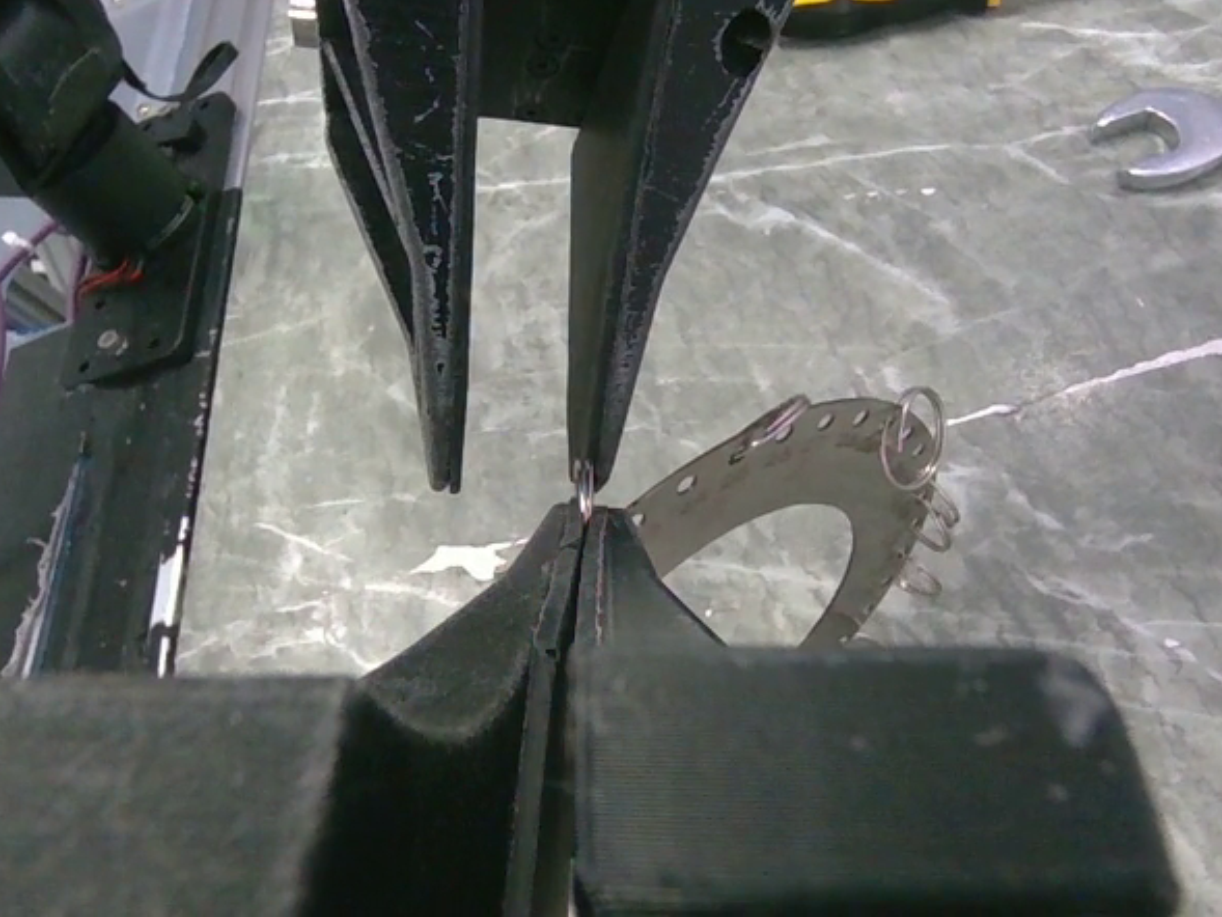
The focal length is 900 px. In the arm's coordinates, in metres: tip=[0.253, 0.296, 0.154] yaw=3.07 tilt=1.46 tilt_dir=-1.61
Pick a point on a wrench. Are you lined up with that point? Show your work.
Wrench: pixel (1208, 127)
Spot straight below the gripper: (748, 737)
Gap right in the picture ≈ 0.182 m
Gap up in the picture ≈ 0.191 m
Picture right, in the arm's axes = (cos(yaw), sin(yaw)) = (cos(3.07), sin(3.07)) = (-0.997, 0.072)
Picture up, in the arm's axes = (-sin(yaw), cos(yaw)) = (-0.072, -0.997)
Move = gap right × picture right + gap up × picture up = 0.182 × (-0.997, 0.072) + 0.191 × (-0.072, -0.997) = (-0.195, -0.177) m
Target = tip + move = (0.253, 0.296) + (-0.195, -0.177) = (0.058, 0.119) m
Distance to move = √((-0.195)² + (-0.177)²) = 0.263 m
Lined up (within 0.02 m)? 0.263 ≥ 0.02, so no
